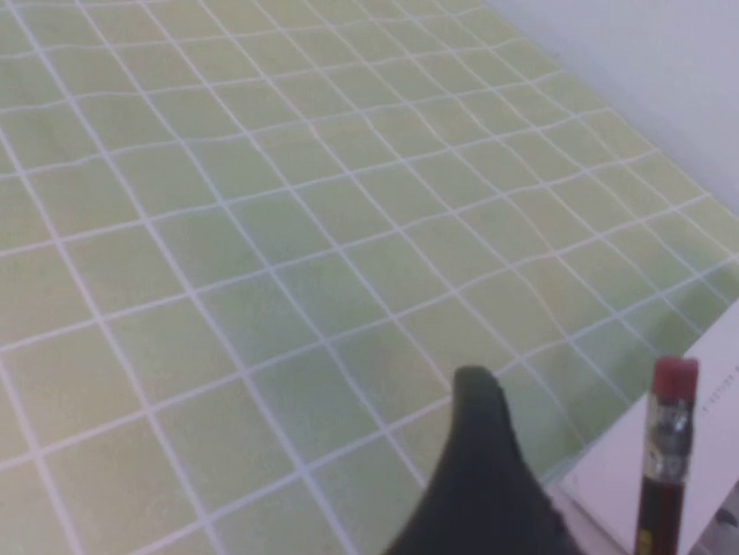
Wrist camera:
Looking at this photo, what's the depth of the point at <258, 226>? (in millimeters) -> 342 millimeters
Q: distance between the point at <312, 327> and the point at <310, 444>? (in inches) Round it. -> 2 inches
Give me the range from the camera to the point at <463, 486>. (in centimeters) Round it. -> 8 centimeters
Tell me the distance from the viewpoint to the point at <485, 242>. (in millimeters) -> 377 millimeters
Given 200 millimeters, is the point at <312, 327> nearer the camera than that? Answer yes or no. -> no
